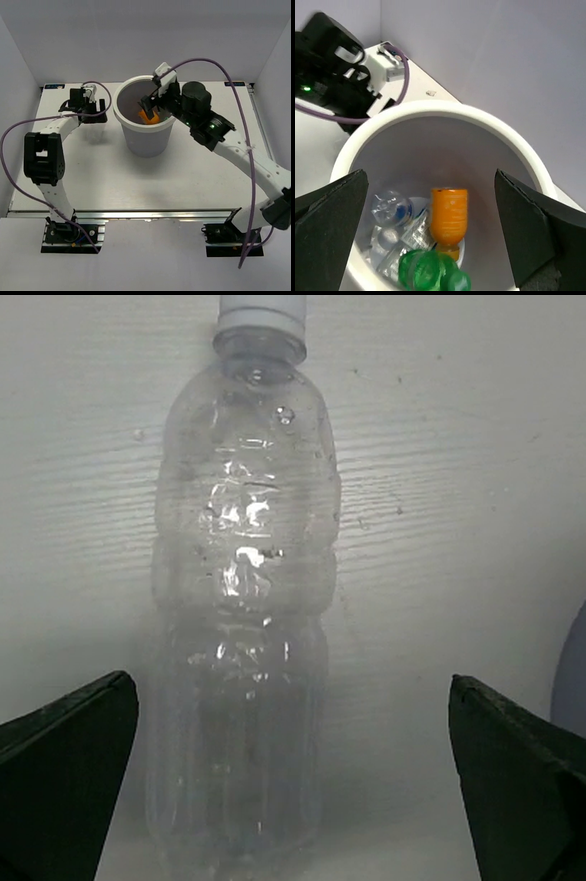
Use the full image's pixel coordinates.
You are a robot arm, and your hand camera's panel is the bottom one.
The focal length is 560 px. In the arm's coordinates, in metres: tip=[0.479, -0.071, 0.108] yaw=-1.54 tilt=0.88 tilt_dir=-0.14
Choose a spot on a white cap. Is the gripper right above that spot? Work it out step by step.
White cap: pixel (263, 301)
Spot straight below the gripper: (258, 659)
Offset right in the image: about -0.003 m
Offset up in the image: about 0.121 m
Image right, in the arm's axes = (cos(yaw), sin(yaw)) = (cos(-1.54), sin(-1.54)) = (0.031, -1.000)
Image up, in the arm's axes = (-sin(yaw), cos(yaw)) = (1.000, 0.031)
Move = offset right * image right + offset up * image up = -0.003 * (0.031, -1.000) + 0.121 * (1.000, 0.031) = (0.121, 0.007) m
Target = tip + move = (0.479, -0.071) + (0.121, 0.007) = (0.600, -0.064) m
Length of the move = sqrt(0.121^2 + 0.007^2) = 0.121 m
Lined up (within 0.02 m)? 0.121 >= 0.02, so no
